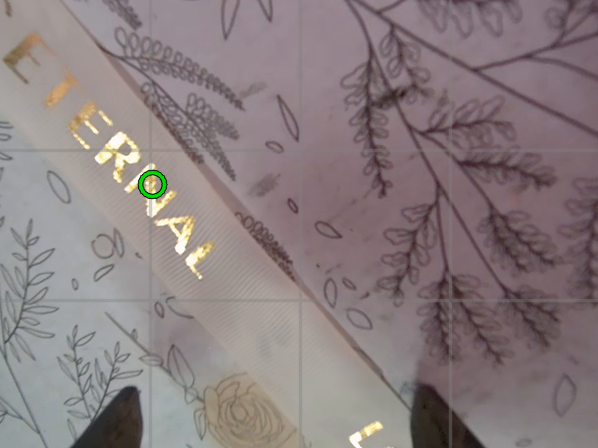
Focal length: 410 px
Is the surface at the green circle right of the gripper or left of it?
left
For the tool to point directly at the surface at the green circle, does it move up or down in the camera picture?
up
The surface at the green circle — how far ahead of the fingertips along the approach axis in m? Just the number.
0.020
